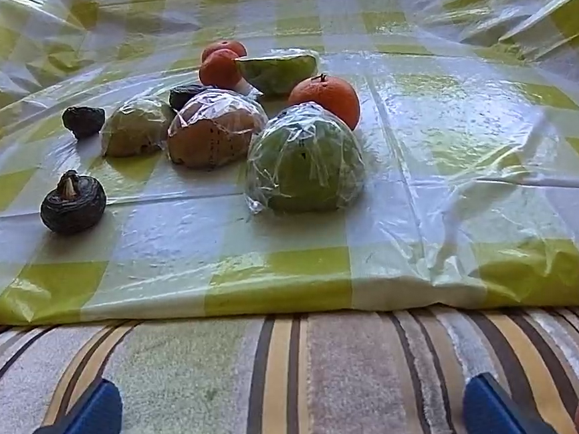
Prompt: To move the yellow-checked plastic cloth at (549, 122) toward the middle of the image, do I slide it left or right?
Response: left

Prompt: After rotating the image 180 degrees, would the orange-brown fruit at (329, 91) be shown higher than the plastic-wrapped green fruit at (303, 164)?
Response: no

